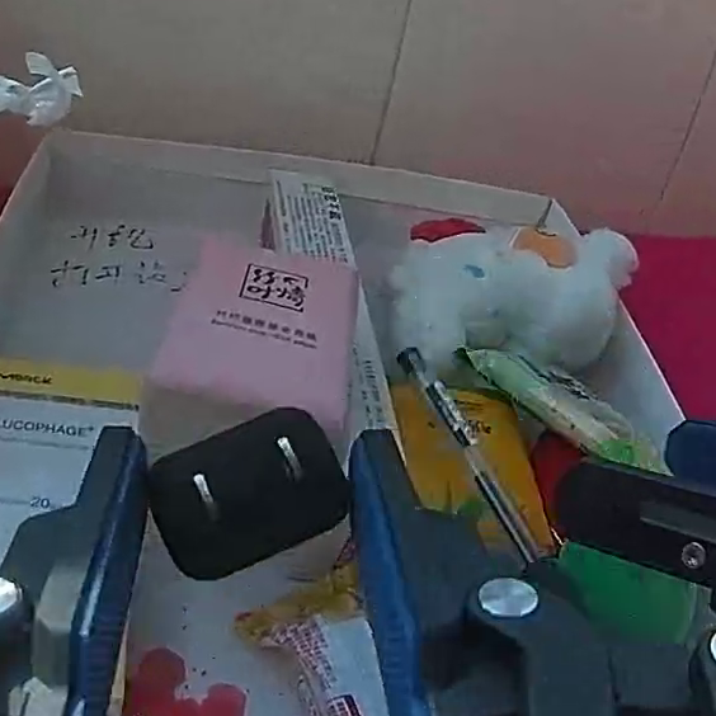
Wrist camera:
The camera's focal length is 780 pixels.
The span of the black plug adapter from edge to edge is 30 mm.
